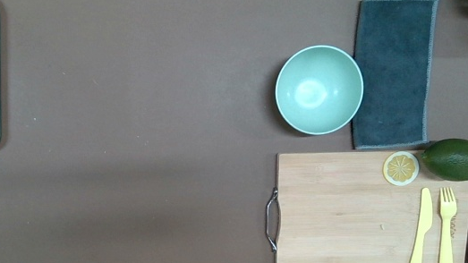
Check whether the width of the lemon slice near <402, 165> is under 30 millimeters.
No.

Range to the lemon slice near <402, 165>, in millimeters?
580 millimeters.

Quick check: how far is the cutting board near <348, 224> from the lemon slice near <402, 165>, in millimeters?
133 millimeters.

